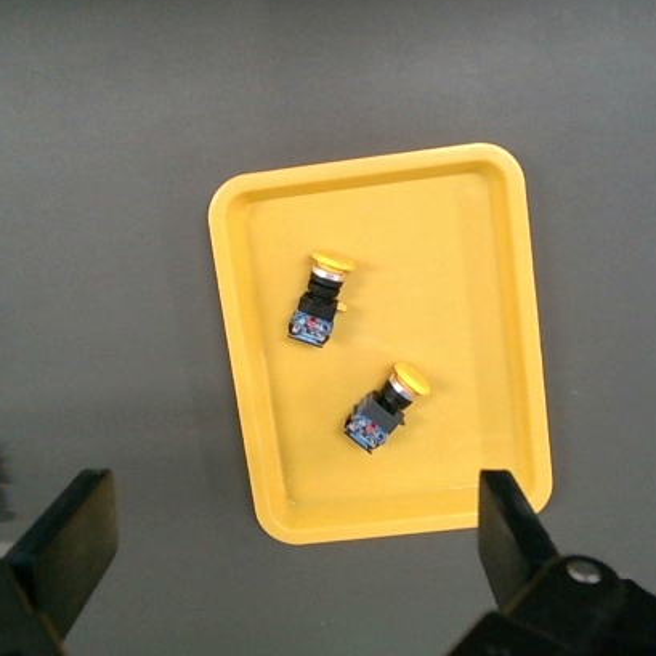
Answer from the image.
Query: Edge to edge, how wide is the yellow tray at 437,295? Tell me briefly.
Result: Width-wise, the yellow tray at 437,295 comes in at 10.3 inches.
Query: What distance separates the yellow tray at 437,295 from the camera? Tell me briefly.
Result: The camera sees the yellow tray at 437,295 at a depth of 21.6 inches.
